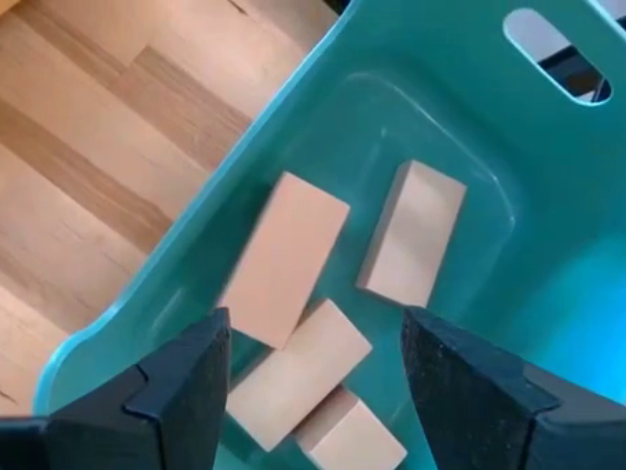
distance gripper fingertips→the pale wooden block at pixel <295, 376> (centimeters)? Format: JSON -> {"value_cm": 7.4}
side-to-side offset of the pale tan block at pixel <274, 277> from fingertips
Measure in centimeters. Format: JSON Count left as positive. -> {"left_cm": 1.2}
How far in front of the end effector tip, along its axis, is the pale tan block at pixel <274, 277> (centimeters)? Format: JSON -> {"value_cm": 5.5}
